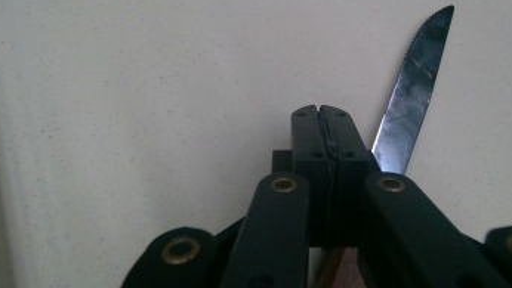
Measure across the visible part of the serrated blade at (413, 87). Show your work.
Physical span ≈ 1.6 cm
Edges: (396, 81), (431, 93)
Span in the image = √((431 - 396)² + (93 - 81)²) = 37 px
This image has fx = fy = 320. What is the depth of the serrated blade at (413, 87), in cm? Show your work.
Distance = focal length · physical span / span in the image = 320 · 1.6 / 37 = 13.8 cm
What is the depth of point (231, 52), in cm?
12.3
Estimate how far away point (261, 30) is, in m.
0.130
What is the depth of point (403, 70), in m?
0.135
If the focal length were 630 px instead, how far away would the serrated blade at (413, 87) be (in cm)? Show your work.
Distance = focal length · physical span / span in the image = 630 · 1.6 / 37 = 27.2 cm
